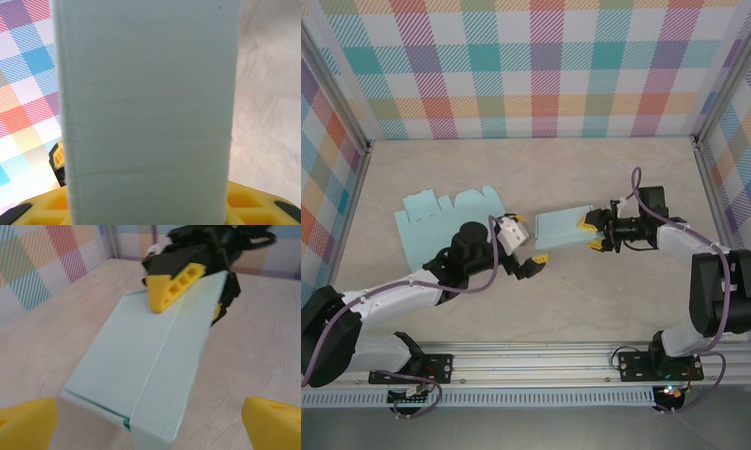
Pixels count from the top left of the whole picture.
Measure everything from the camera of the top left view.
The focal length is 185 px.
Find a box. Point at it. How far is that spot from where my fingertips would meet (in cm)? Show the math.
Where the fingertips would meet: pixel (151, 182), depth ≈ 9.3 cm
Box: pixel (150, 103), depth ≈ 5.0 cm
Forward = object depth - fingertip depth = 5.0 - 9.3 = -4.3 cm
Right of the fingertips ≈ -0.1 cm
Down from the fingertips ≈ -3.8 cm
Straight-line distance = √(forward² + right² + down²) = √((-4.3)² + (-0.1)² + (-3.8)²) = 5.7 cm
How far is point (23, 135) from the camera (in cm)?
71.4
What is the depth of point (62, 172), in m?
0.252
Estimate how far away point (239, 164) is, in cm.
25.9
